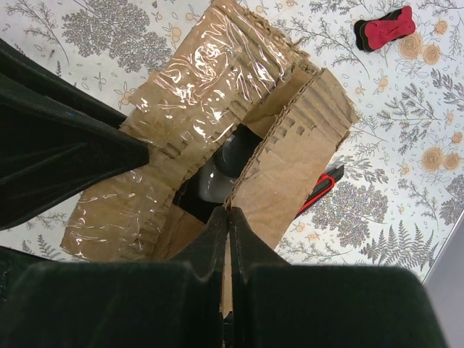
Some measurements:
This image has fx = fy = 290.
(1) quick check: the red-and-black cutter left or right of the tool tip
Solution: right
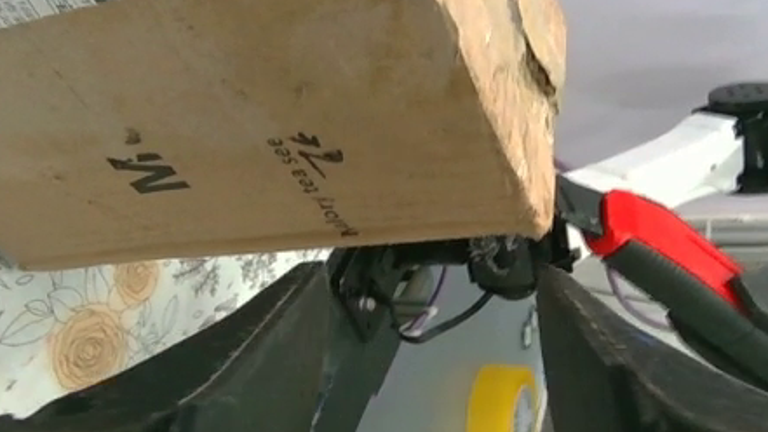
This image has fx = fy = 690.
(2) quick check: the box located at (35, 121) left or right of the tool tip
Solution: left
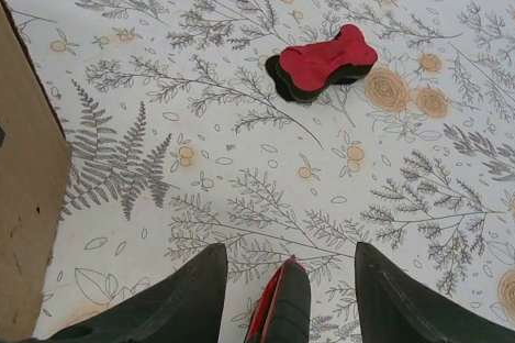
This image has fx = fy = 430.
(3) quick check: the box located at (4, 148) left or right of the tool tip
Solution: left
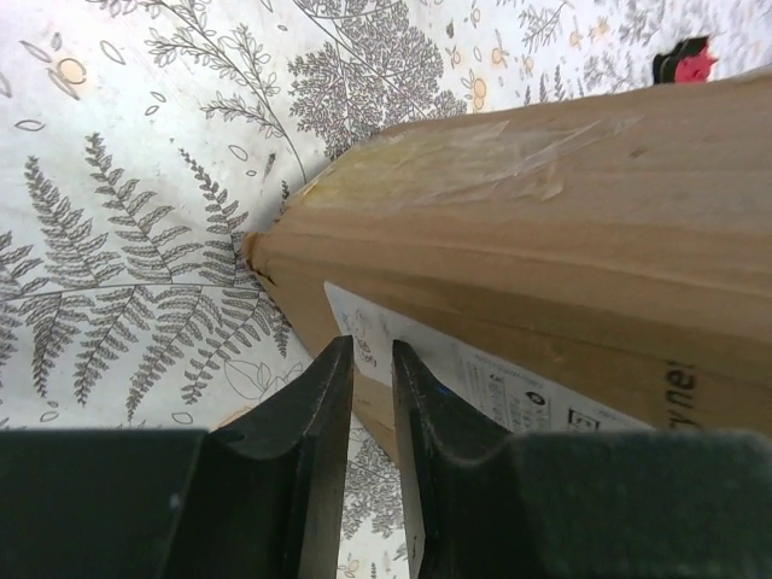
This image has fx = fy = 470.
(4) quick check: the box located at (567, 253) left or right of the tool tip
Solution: right
